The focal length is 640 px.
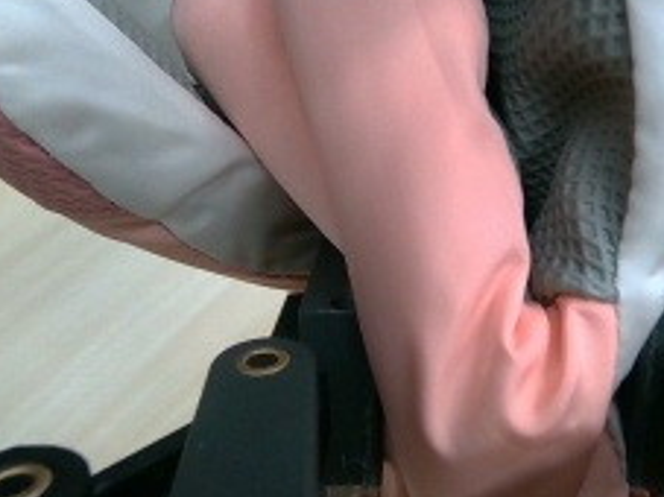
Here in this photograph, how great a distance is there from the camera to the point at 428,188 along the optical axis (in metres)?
0.068

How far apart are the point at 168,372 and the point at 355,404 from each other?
0.244 meters

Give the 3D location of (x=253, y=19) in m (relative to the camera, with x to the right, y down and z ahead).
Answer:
(-0.010, -0.029, 0.082)

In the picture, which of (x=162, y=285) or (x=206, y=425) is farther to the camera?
(x=162, y=285)

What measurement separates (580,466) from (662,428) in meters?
0.014

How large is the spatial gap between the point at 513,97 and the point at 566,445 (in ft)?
0.136

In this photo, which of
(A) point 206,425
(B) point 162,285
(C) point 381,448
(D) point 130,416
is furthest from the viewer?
(B) point 162,285

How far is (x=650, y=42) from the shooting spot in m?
0.060

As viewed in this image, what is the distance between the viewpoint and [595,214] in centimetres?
6.8

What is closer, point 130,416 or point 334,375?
point 334,375

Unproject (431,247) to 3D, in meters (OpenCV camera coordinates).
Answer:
(0.011, 0.000, 0.068)

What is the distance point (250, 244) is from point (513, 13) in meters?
0.051

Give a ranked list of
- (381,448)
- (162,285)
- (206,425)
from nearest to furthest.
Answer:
(206,425) → (381,448) → (162,285)

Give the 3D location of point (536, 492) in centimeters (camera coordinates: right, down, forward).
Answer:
(2.4, 2.8, 7.2)

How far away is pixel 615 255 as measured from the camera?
68mm

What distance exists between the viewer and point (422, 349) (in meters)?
0.070

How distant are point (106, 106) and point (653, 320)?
0.073m

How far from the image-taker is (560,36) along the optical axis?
6.5 cm

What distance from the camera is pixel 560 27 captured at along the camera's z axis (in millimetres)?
65

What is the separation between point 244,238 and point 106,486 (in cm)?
4.1

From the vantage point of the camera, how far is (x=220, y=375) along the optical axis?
0.071 meters

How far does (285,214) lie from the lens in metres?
0.097

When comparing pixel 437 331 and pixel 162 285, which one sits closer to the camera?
pixel 437 331
